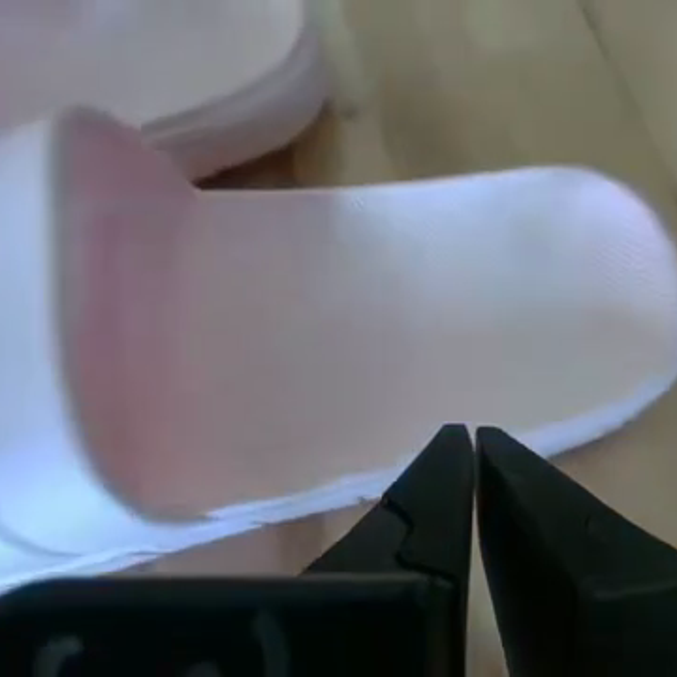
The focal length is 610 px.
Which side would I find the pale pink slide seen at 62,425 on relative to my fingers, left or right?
left

